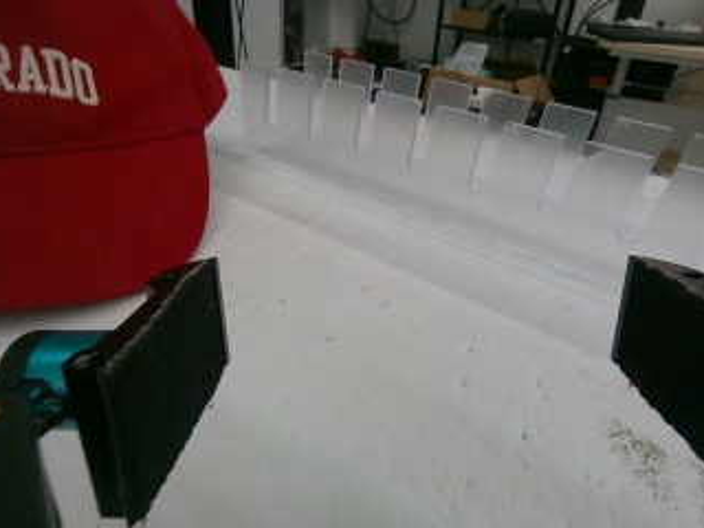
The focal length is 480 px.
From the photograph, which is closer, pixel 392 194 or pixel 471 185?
pixel 471 185

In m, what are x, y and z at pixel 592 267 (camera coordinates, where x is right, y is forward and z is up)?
(0.118, 0.228, -0.002)

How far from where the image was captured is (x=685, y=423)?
74 millimetres

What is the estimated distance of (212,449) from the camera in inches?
5.79

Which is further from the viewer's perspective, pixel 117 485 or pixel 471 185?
pixel 471 185

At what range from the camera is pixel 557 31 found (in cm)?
279.7

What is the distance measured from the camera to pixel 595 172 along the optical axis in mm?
211

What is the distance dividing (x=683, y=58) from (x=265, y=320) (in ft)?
4.490

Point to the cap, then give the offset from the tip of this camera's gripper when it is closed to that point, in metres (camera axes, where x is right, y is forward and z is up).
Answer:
(38,155), offset (-0.151, 0.103, 0.055)

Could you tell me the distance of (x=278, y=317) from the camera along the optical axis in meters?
0.201

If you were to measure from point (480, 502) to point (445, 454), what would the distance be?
0.018m

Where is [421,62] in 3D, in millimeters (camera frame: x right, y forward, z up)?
(500, 3403, 1444)

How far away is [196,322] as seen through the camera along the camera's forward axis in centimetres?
8.8

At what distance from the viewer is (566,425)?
0.159 metres

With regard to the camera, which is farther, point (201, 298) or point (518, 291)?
point (518, 291)

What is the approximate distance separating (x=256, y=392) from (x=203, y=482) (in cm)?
3.5

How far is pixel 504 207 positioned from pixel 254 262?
13.1 centimetres

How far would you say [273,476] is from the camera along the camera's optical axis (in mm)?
140
